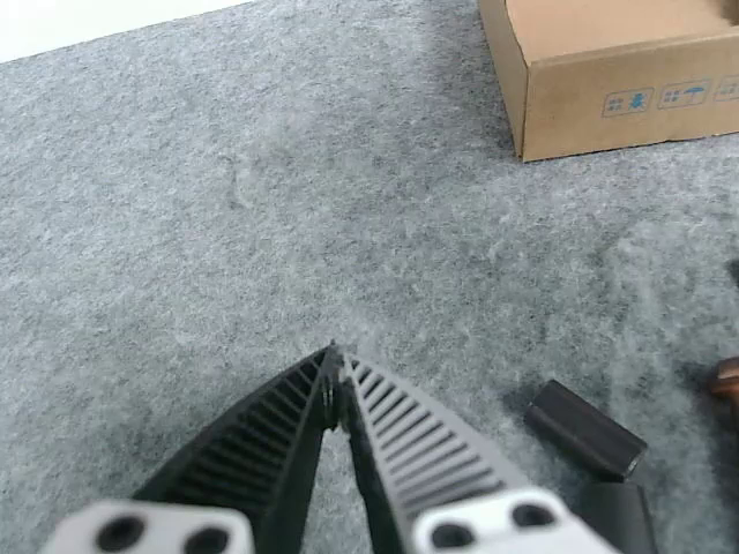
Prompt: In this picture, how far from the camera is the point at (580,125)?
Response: 23 centimeters

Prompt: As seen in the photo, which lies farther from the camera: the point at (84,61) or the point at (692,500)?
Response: the point at (84,61)

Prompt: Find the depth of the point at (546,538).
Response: 7 centimeters

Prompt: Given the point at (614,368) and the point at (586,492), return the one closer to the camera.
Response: the point at (586,492)

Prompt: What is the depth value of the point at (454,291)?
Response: 21 centimeters

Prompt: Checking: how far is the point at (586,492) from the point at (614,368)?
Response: 5 centimeters

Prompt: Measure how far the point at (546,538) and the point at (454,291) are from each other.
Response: 15 centimeters

